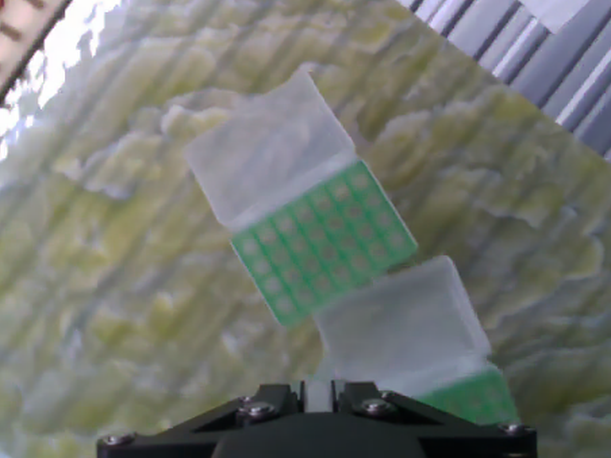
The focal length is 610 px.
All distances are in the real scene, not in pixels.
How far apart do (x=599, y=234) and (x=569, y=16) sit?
220 mm

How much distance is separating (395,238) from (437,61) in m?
0.222

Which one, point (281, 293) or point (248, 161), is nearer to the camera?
point (281, 293)

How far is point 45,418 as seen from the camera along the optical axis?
0.635 meters

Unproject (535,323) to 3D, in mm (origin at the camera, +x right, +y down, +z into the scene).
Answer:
(235, 96, 617)

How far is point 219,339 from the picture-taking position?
626 mm

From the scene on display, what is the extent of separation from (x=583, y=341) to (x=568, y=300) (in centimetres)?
4.5

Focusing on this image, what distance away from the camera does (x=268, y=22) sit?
60.4 centimetres

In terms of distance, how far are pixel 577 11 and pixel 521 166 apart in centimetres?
16.4

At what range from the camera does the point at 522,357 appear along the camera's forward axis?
2.032 feet

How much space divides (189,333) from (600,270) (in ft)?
1.384

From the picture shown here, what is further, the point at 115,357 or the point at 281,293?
the point at 115,357

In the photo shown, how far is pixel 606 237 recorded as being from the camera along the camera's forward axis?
2.001 feet

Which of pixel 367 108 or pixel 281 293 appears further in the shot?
pixel 367 108

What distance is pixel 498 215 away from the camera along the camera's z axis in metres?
0.611

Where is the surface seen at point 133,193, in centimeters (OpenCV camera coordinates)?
(-17.2, -3.5, 61.9)

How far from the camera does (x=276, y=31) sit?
605mm

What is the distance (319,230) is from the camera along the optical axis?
1.575 ft

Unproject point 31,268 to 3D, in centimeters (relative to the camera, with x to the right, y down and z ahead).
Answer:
(-27.4, 3.9, 62.6)

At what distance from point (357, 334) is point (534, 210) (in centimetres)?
21.9

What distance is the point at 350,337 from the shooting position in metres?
0.619
